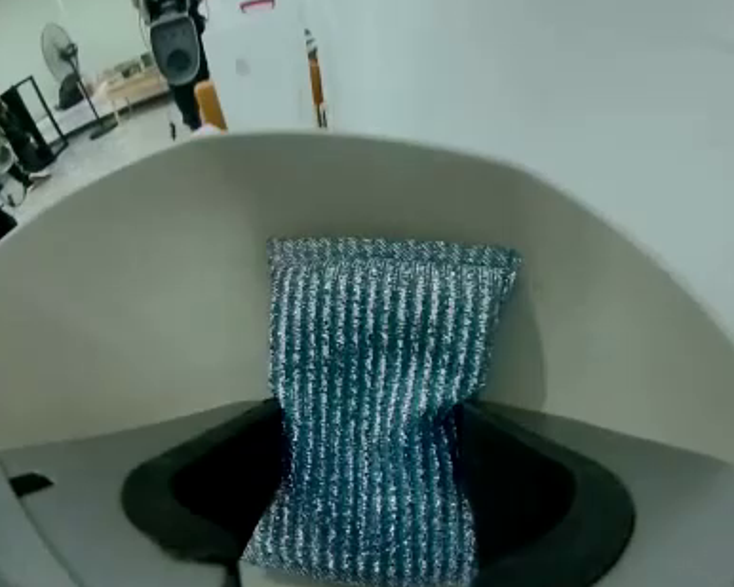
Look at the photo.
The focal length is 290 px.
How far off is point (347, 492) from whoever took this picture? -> 3.8 in
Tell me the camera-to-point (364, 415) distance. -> 4.0 in
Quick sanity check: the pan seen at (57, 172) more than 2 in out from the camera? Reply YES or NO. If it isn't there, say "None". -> None
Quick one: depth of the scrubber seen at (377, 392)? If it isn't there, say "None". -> 4.0 in
